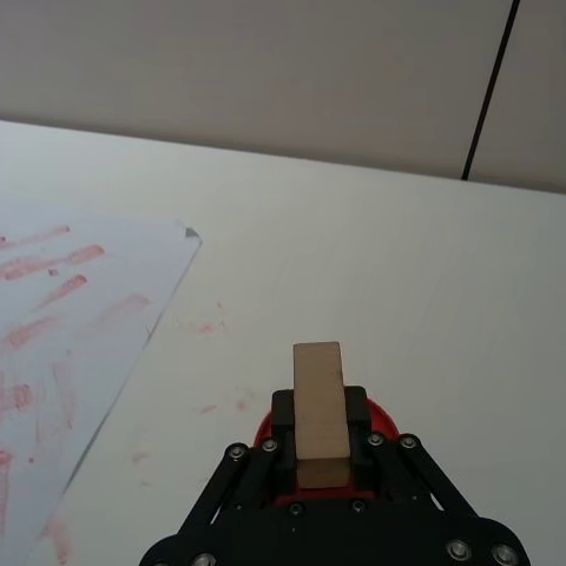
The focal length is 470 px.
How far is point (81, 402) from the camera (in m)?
0.22
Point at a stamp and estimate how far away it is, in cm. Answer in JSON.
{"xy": [318, 407], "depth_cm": 15.5}
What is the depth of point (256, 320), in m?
0.26
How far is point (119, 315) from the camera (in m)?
0.26
